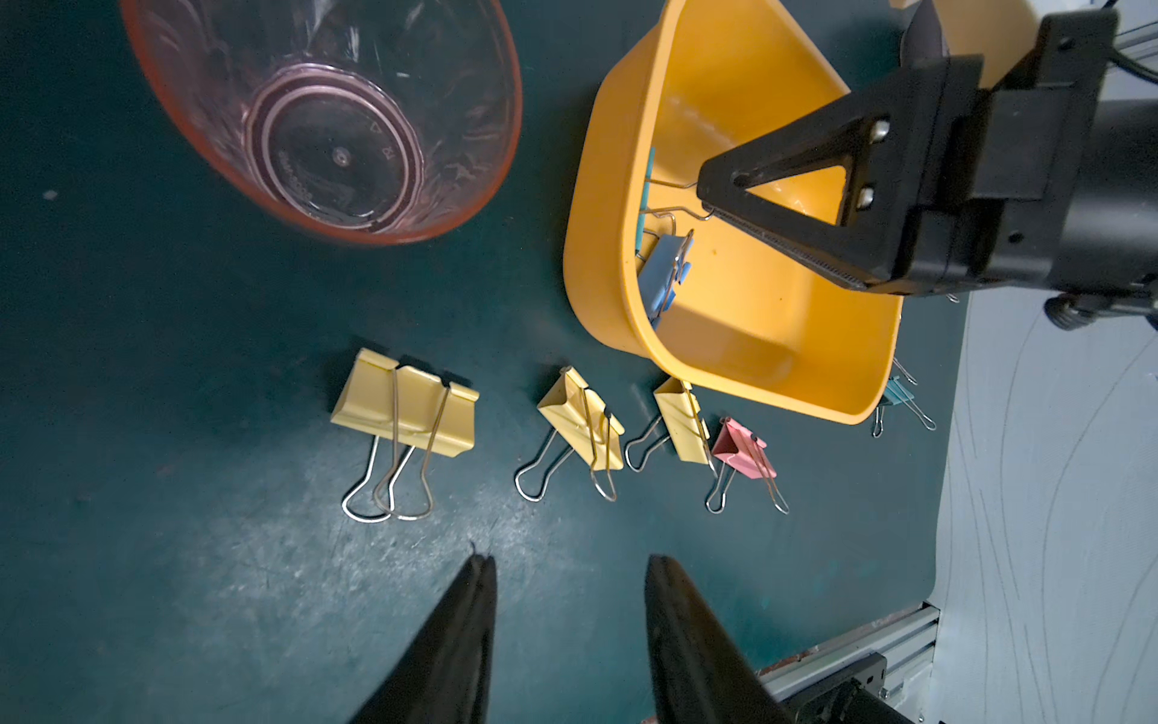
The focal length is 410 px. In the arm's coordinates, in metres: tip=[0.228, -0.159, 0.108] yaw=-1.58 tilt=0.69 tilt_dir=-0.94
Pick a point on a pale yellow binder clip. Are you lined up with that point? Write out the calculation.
Pale yellow binder clip: pixel (400, 403)
Where the gripper would land, going straight down: (444, 456)
Offset right in the image ≈ -0.020 m
Offset up in the image ≈ 0.027 m
Image right, in the arm's axes = (cos(yaw), sin(yaw)) = (cos(-1.58), sin(-1.58)) = (-0.009, -1.000)
Image up, in the arm's axes = (-sin(yaw), cos(yaw)) = (1.000, -0.009)
Move = offset right × image right + offset up × image up = -0.020 × (-0.009, -1.000) + 0.027 × (1.000, -0.009) = (0.027, 0.020) m
New position = tip + move = (0.228, -0.159) + (0.027, 0.020) = (0.255, -0.139) m
Distance to move = √(0.027² + 0.020²) = 0.034 m
Lined up (within 0.02 m)? 0.034 ≥ 0.02, so no
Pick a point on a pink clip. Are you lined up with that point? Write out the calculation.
Pink clip: pixel (737, 448)
Where the gripper would land, going straight down: (444, 456)
Offset right in the image ≈ 0.192 m
Offset up in the image ≈ -0.027 m
Image right, in the arm's axes = (cos(yaw), sin(yaw)) = (cos(-1.58), sin(-1.58)) = (-0.009, -1.000)
Image up, in the arm's axes = (-sin(yaw), cos(yaw)) = (1.000, -0.009)
Move = offset right × image right + offset up × image up = 0.192 × (-0.009, -1.000) + (-0.027) × (1.000, -0.009) = (-0.029, -0.192) m
New position = tip + move = (0.228, -0.159) + (-0.029, -0.192) = (0.199, -0.351) m
Distance to move = √((-0.029)² + (-0.192)²) = 0.194 m
Lined up (within 0.02 m)? 0.194 ≥ 0.02, so no
